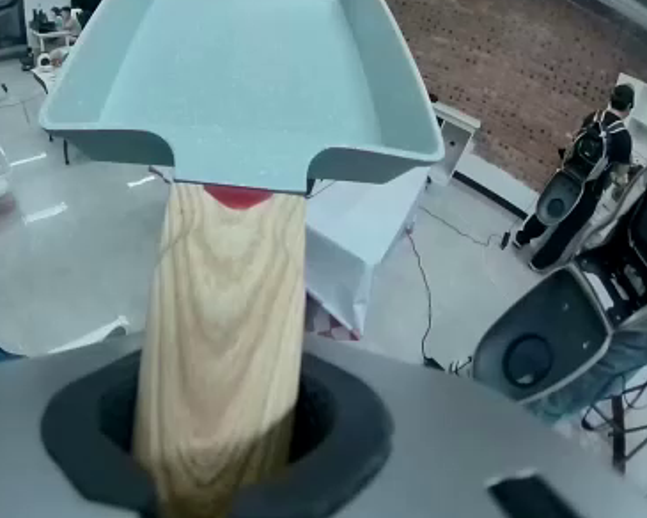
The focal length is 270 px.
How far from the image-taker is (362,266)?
0.541 metres

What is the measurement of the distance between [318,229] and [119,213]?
136.5cm

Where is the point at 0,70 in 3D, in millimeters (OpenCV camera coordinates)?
(-6126, -3502, 1824)

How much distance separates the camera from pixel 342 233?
1.907 feet

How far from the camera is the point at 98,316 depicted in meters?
0.894

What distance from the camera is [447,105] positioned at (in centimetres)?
302.5

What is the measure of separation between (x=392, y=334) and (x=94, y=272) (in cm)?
156.7

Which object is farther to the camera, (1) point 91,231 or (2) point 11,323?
(1) point 91,231

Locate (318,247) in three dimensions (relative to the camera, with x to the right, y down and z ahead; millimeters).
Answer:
(-10, -23, 569)

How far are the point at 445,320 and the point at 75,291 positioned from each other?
202.0cm

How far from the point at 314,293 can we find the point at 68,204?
63.98 inches

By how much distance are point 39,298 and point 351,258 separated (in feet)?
4.320

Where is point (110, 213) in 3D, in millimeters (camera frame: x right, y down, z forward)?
(-1225, -217, 1226)

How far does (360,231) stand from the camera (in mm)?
605

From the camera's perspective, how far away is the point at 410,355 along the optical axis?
149.7 cm

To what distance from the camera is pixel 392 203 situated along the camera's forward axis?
29.26 inches

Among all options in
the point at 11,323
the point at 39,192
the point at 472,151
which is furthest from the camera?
the point at 472,151

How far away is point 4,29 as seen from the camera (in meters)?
1.877

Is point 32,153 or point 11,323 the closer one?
point 11,323

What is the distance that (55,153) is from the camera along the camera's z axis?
4.304ft

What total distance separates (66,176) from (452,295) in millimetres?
2812

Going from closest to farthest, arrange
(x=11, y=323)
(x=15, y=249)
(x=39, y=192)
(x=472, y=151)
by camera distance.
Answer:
(x=11, y=323) < (x=15, y=249) < (x=39, y=192) < (x=472, y=151)
